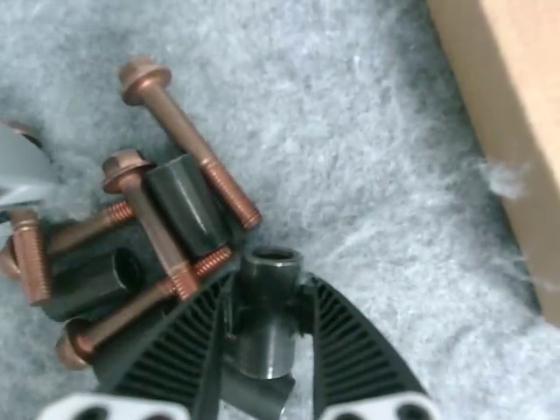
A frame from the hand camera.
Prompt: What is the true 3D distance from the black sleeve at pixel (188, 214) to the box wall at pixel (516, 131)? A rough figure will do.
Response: roughly 104 mm

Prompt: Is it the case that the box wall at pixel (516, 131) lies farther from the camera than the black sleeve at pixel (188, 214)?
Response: no

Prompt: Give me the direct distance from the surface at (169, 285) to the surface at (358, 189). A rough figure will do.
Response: I get 77 mm.

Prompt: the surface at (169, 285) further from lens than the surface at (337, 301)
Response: yes

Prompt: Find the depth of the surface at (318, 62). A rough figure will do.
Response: About 150 mm from the camera.

